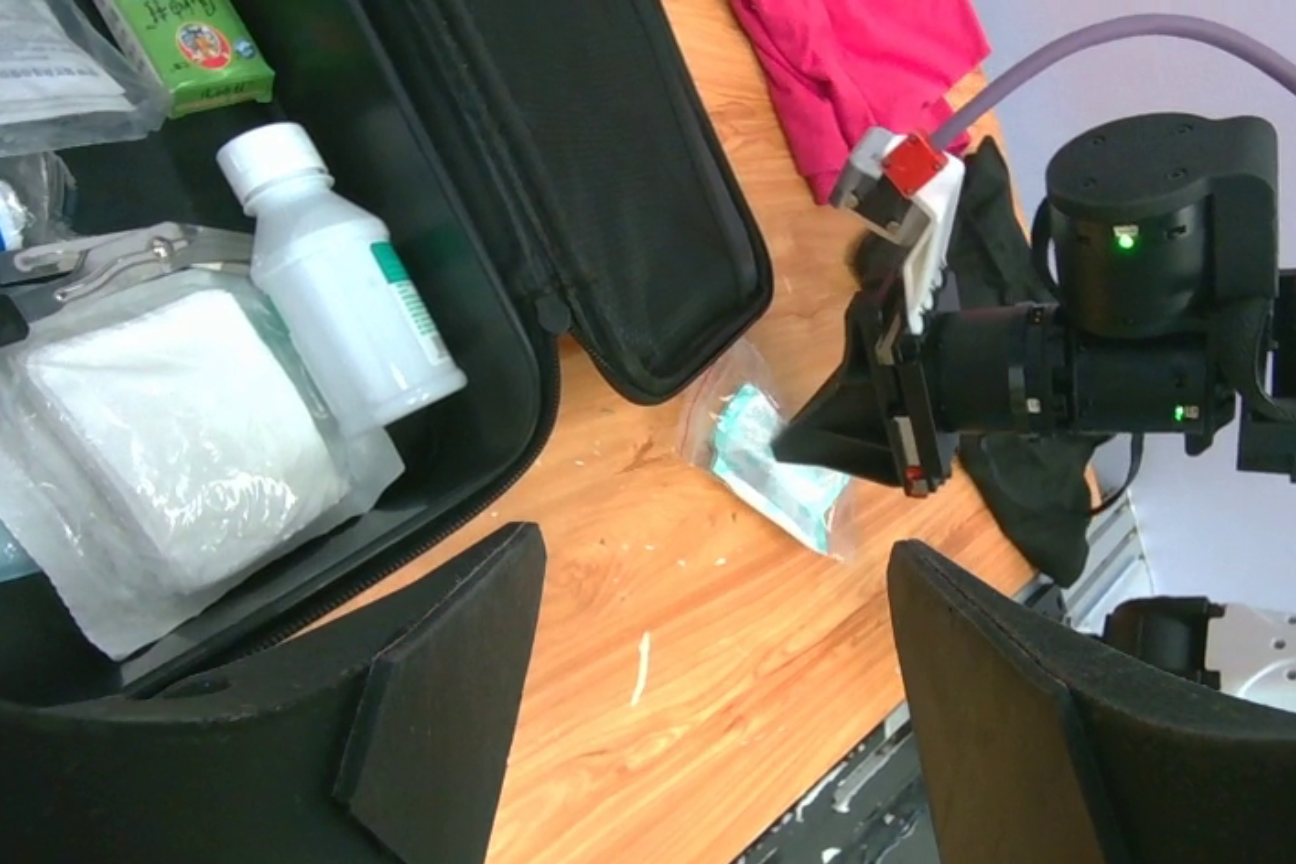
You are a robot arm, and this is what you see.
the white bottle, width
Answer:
~40 mm
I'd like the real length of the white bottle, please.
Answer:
~99 mm
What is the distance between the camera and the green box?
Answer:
~248 mm
